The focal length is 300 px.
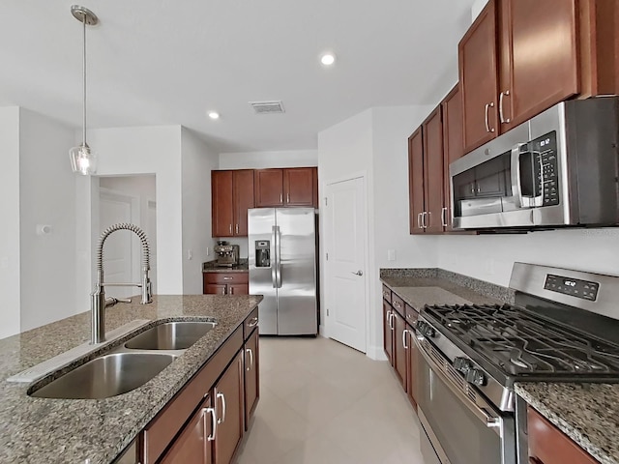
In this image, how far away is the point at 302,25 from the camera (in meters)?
2.01

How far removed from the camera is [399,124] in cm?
332

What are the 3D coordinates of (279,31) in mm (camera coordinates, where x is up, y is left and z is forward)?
(1356, 206, 2059)

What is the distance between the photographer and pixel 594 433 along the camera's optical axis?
2.24 feet

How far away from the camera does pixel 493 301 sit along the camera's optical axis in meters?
2.08

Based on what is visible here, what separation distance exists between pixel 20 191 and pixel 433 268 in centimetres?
438

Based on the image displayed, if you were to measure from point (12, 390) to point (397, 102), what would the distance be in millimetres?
3471

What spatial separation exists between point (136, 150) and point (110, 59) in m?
1.59

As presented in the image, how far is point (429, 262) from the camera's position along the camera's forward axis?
3277mm

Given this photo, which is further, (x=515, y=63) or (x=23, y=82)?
(x=23, y=82)

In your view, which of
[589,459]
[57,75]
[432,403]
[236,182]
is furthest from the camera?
[236,182]

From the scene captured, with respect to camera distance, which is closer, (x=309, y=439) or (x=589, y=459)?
(x=589, y=459)

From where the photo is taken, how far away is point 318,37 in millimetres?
2123

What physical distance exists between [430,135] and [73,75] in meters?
3.05

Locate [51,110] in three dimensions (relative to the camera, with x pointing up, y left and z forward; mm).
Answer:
(1298, 2757, 3258)

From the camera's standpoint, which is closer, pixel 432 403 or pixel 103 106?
pixel 432 403

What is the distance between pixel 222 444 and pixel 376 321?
7.10 ft

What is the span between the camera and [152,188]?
5.51 meters

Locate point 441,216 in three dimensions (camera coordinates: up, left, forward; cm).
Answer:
(12, -100, 231)

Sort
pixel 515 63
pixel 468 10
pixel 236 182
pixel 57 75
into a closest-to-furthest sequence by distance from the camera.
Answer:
pixel 515 63
pixel 468 10
pixel 57 75
pixel 236 182

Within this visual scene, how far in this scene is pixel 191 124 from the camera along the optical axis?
3.70 metres

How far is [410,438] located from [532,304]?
3.91 ft

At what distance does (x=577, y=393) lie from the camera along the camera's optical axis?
85cm
